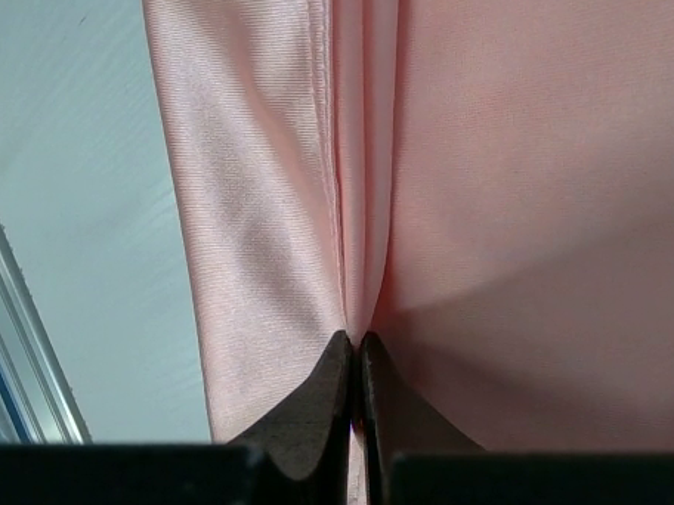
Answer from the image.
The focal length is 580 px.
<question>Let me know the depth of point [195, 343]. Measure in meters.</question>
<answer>About 0.200 meters.</answer>
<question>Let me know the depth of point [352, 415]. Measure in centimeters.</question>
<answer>About 8.8 centimeters.</answer>
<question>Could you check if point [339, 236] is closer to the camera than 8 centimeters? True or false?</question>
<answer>False.</answer>
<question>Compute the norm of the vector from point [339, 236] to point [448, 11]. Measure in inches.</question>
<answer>About 2.2 inches.</answer>
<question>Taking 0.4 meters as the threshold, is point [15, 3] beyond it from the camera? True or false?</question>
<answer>False.</answer>
